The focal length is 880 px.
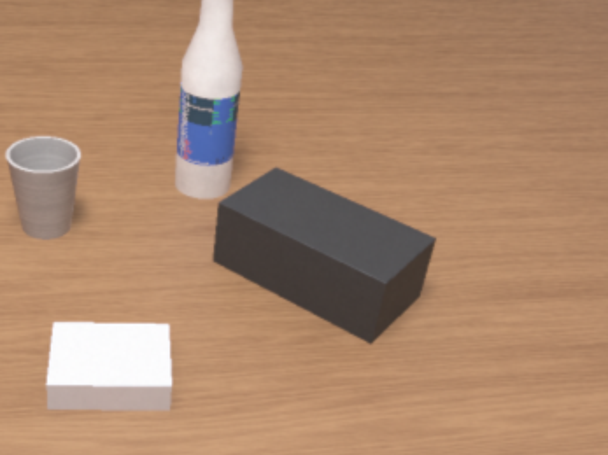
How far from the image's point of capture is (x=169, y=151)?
1002mm

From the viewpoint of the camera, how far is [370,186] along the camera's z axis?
996mm

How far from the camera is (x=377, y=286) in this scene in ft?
2.416

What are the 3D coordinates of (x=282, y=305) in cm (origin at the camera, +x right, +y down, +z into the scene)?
(-1.9, 7.1, 79.5)

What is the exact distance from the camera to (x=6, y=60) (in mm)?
1147

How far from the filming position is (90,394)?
644 millimetres

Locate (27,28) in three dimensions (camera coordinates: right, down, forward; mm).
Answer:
(-394, -284, 1242)

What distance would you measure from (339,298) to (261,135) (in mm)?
353

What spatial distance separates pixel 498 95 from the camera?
125.0 centimetres

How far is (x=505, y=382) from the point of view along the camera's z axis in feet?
2.465

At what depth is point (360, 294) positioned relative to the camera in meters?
0.751
